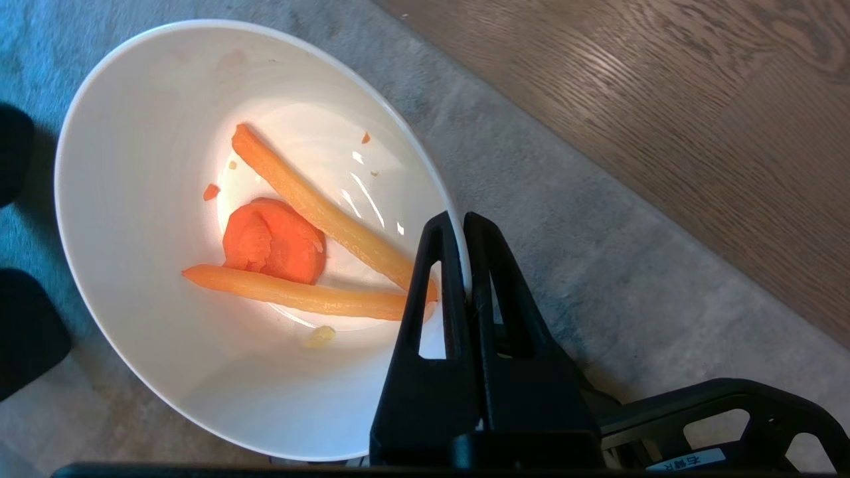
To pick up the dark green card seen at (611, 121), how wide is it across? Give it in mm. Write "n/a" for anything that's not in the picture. n/a
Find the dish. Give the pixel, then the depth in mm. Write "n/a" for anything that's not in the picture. (153, 166), 137 millimetres
